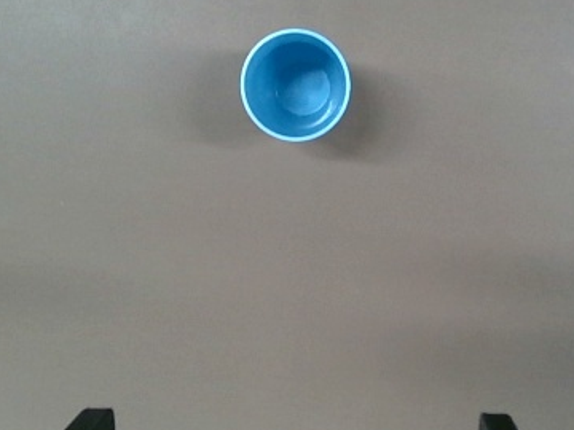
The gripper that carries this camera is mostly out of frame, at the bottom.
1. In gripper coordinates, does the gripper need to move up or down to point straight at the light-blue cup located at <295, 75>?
up
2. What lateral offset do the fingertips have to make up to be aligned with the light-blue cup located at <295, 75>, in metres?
left: 0.026 metres
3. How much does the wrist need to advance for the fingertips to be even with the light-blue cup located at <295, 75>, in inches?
14.6 inches
